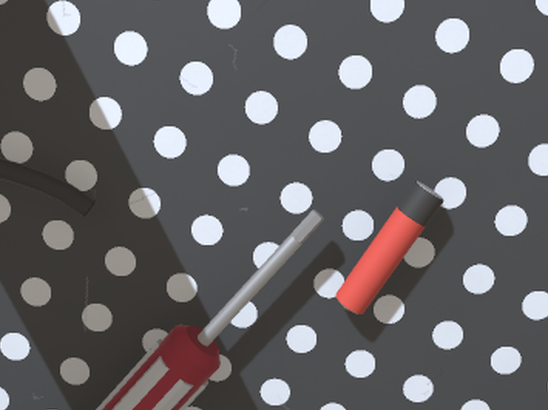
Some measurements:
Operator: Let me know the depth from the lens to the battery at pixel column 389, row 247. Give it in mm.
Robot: Approx. 206mm
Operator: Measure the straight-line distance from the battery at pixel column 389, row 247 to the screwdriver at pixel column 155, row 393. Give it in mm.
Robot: Approx. 84mm
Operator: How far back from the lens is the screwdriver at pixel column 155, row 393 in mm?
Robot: Approx. 211mm
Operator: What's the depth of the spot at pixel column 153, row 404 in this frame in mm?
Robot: Approx. 212mm
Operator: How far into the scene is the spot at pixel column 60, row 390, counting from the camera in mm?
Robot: Approx. 234mm
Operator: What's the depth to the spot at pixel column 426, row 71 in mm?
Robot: Approx. 203mm
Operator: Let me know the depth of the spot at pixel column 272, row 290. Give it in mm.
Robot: Approx. 222mm
